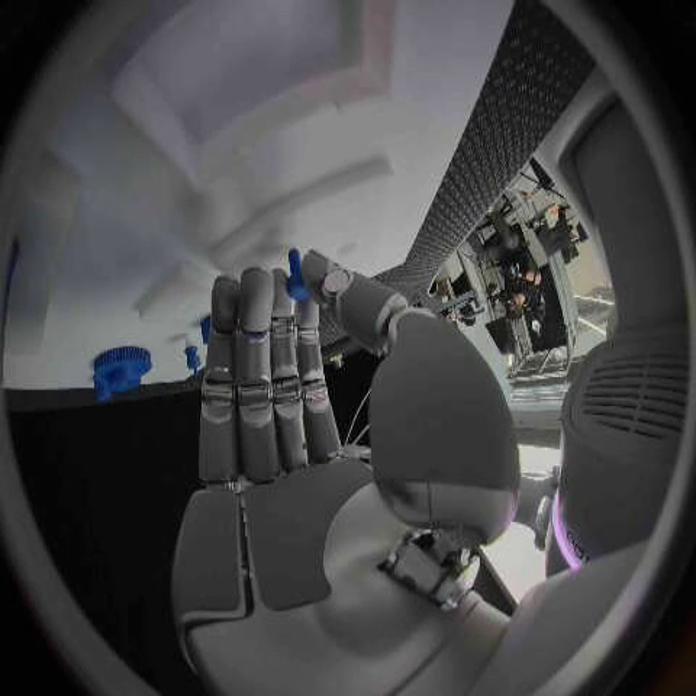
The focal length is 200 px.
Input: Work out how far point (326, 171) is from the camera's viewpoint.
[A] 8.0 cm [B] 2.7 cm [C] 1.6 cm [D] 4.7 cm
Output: A
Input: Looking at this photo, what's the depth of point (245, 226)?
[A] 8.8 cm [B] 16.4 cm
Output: A
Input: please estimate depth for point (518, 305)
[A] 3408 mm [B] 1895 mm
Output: B
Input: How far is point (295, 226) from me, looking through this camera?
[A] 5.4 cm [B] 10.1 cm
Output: B
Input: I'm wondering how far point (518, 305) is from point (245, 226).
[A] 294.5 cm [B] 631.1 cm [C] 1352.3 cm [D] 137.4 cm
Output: A
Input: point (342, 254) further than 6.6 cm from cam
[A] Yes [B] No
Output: A
